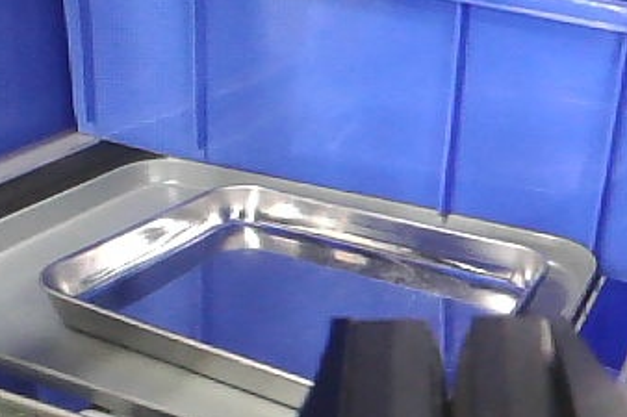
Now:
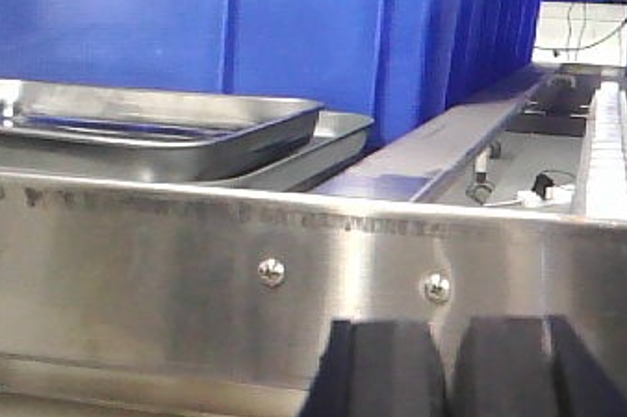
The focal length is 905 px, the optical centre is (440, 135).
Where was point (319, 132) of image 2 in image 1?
[540, 263]
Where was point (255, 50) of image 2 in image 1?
[476, 168]
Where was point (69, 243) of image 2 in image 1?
out of view
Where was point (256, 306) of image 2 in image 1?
out of view
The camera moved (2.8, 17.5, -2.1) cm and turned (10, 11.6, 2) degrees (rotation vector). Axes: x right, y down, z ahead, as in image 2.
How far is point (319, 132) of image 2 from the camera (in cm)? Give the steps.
In image 1: (540, 263)
Lens distortion: small
Without the rotation = (540, 263) rotated by (-10, -11.6, -2) degrees = (363, 429)
Shift in y = 429 - 132 = 297 px
Pixels from centre = 429 - 135 = 294 px
Depth = (focal length * move down - pixels from centre * move ahead) / shift = (905 * 17.5 - 294 * (-2.1)) / 297 = (15837.5 - (-617.4)) / 297 = 16454.9 / 297 = 55.4 cm
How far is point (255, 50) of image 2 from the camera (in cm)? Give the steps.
In image 1: (476, 168)
Lens distortion: small
Without the rotation = (476, 168) rotated by (-10, -11.6, -2) degrees = (294, 333)
Shift in y = 333 - 50 = 283 px
Pixels from centre = 333 - 135 = 198 px
Depth = (focal length * move down - pixels from centre * move ahead) / shift = (905 * 17.5 - 198 * (-2.1)) / 283 = (15837.5 - (-415.8)) / 283 = 16253.3 / 283 = 57.4 cm
